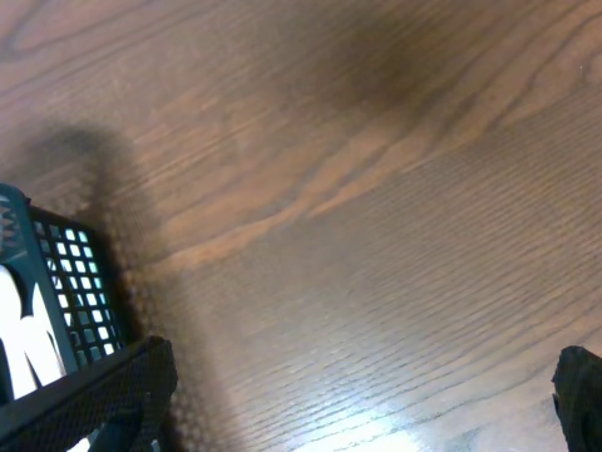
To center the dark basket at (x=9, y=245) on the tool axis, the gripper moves 268 millimetres left and 70 millimetres down.
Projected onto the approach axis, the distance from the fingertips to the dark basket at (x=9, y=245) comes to 197 millimetres.
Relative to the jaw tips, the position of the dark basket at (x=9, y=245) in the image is higher.
